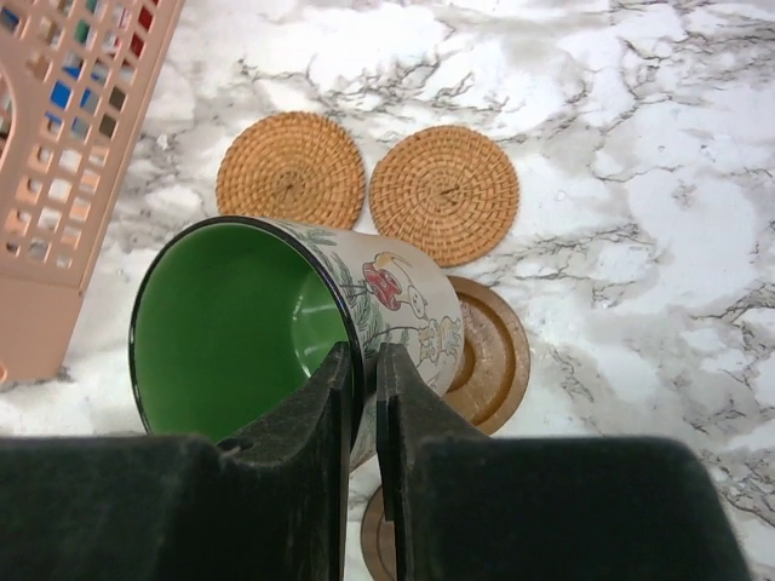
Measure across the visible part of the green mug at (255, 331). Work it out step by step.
Real span: about 13.2 cm
Edges: (134, 310), (455, 367)
Span in the image = sqrt((455 - 134)^2 + (367 - 310)^2) = 326 px
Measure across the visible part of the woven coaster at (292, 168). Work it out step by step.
Real span: about 10.3 cm
Edges: (225, 158), (364, 175)
Span in the image = sqrt((364 - 225)^2 + (175 - 158)^2) = 140 px
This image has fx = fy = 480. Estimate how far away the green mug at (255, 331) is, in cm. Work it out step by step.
Distance from the camera = focal length * real span / span in the image = 480 * 13.2 / 326 = 19.4 cm
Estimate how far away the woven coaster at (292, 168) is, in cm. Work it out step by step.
Distance from the camera = focal length * real span / span in the image = 480 * 10.3 / 140 = 35.3 cm
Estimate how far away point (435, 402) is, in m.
0.095
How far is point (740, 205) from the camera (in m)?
0.304
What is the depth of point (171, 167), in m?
0.350
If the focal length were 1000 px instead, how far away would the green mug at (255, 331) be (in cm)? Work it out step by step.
Distance from the camera = focal length * real span / span in the image = 1000 * 13.2 / 326 = 40.5 cm
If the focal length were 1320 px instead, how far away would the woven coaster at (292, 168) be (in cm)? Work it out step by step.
Distance from the camera = focal length * real span / span in the image = 1320 * 10.3 / 140 = 97.1 cm
